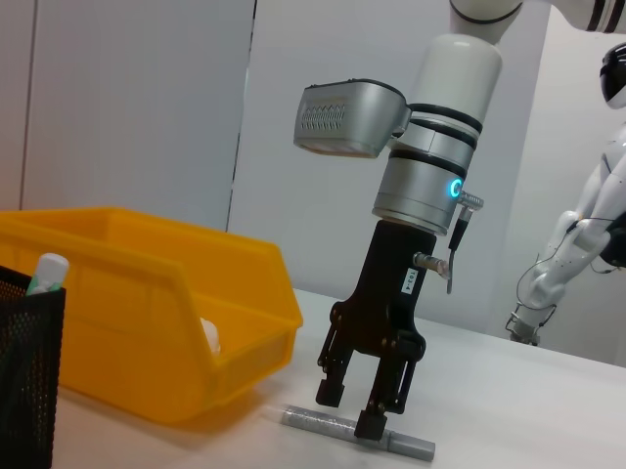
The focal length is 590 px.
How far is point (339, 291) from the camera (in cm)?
87.9
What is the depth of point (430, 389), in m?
0.566
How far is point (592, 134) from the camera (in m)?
2.258
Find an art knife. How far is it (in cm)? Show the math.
Position in the image: (411, 447)
Edge pixels: (264, 409), (435, 453)
Apparent size = √((435 - 264)² + (453 - 409)²) = 177 px
Real size ≈ 13.2 cm
Depth = focal length · real size / apparent size = 590 · 13.2 / 177 = 44.0 cm
